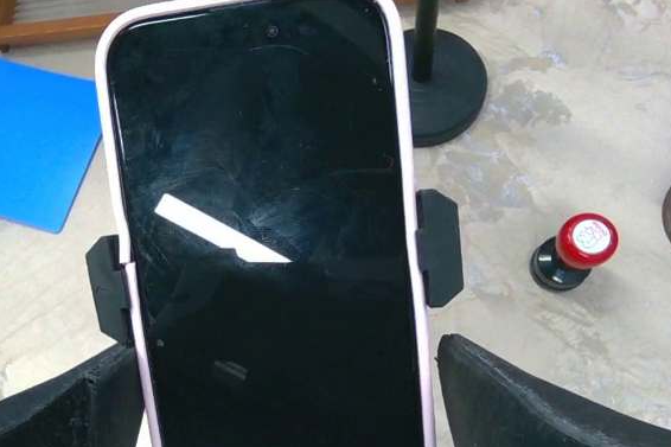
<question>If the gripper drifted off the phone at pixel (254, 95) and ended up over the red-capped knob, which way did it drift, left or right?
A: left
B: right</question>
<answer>B</answer>
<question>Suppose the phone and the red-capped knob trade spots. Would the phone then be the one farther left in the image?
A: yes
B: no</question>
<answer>B</answer>
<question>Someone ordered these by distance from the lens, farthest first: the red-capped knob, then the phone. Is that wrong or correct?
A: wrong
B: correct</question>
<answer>B</answer>
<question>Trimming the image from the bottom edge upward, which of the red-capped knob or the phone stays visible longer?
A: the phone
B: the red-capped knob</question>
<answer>A</answer>
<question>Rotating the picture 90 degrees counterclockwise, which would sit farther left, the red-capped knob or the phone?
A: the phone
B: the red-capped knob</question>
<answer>A</answer>
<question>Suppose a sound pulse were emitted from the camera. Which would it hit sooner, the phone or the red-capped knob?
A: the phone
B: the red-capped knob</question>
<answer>A</answer>
